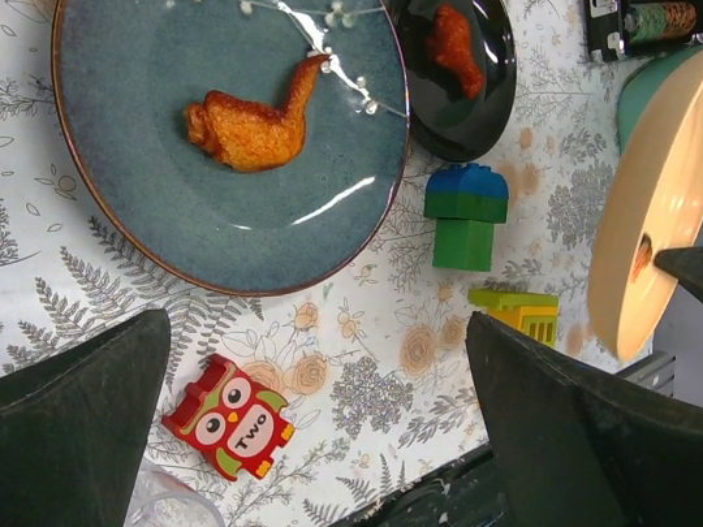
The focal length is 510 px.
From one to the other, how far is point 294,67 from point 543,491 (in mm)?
263

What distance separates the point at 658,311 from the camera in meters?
0.39

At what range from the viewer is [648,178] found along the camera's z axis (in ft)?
0.82

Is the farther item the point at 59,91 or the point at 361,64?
the point at 361,64

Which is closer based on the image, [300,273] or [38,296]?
[38,296]

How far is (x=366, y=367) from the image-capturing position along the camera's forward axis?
14.60 inches

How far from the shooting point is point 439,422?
43.2 cm

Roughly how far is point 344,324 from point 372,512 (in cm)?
15.6

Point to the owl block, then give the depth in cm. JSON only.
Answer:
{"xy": [229, 420], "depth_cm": 27.9}

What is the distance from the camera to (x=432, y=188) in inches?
15.35

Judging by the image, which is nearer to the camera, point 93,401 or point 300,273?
point 93,401

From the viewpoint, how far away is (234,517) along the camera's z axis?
1.012 ft

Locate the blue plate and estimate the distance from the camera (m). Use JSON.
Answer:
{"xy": [179, 24], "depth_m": 0.251}

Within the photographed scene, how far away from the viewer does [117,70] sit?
22.8 cm

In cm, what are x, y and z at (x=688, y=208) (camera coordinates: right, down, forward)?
(25.0, -4.1, 39.0)

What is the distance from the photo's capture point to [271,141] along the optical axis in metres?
0.27

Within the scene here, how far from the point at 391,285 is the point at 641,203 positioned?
174mm

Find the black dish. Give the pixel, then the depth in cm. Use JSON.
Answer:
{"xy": [464, 121], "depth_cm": 40.4}

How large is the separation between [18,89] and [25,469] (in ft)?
0.66

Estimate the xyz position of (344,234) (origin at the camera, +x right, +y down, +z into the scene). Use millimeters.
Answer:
(-5, -18, 316)
